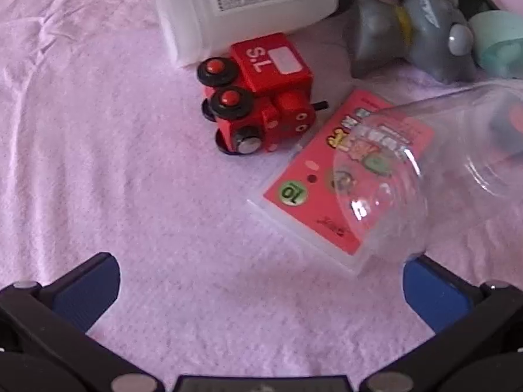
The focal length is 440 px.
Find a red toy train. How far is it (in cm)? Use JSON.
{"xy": [259, 89], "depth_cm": 18.8}
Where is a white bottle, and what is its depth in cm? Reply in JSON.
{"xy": [213, 5], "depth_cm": 18.4}
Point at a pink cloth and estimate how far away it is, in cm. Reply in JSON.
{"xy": [61, 142], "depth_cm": 21.1}
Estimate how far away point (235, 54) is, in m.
0.201
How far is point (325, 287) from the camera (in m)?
0.166
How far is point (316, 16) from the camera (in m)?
0.210
